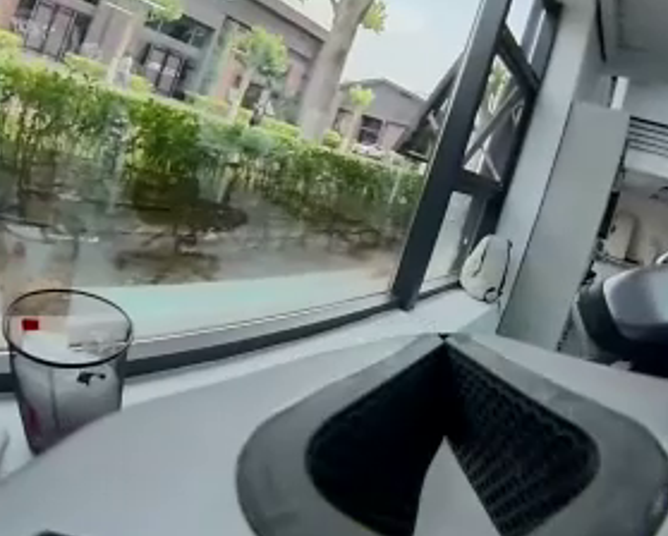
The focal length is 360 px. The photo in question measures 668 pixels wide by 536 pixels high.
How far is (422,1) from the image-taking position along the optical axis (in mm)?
979

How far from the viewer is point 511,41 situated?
4.215 ft

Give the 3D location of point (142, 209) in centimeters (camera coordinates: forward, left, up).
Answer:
(82.0, 44.1, 11.4)

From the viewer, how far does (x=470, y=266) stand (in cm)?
190.0

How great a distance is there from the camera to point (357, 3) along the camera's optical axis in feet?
2.820

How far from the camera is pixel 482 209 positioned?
193.1 centimetres

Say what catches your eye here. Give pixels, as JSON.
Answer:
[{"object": "bin", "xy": [68, 364]}]

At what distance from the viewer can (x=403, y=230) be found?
1.523m

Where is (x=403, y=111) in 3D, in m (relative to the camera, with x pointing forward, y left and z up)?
(1.190, -0.234, 0.557)

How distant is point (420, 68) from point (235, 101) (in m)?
0.706

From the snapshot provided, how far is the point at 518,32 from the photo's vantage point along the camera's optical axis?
4.831ft

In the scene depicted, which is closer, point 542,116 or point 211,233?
point 211,233

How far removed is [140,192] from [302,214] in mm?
477

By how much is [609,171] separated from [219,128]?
6.207 ft

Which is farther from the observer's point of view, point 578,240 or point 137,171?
point 578,240

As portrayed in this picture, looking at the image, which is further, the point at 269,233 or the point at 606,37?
the point at 606,37

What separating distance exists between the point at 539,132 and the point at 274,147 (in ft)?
5.279

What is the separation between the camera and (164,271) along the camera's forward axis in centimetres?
92.6
